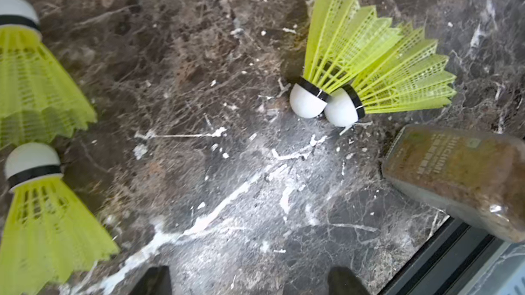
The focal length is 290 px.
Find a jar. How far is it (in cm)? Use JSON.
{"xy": [479, 175], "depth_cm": 17.0}
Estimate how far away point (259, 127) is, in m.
0.219
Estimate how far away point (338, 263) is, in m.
0.242
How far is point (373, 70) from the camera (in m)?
0.199
